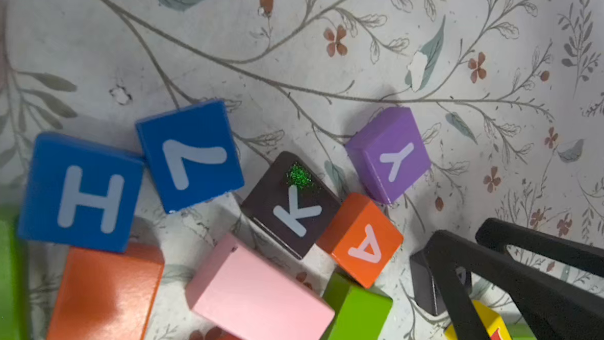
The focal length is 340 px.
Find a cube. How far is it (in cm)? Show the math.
Location: (187, 137)
Opposite edges: (149, 168), (234, 141)
Size in pixels = √((234 - 149)² + (168 - 141)²) = 89 px
Physical size ≈ 2.9 cm
Depth = focal length × physical size / size in pixels = 340 × 2.9 / 89 = 11.1 cm
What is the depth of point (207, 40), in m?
0.123
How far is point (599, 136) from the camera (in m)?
0.237
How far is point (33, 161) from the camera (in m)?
0.097
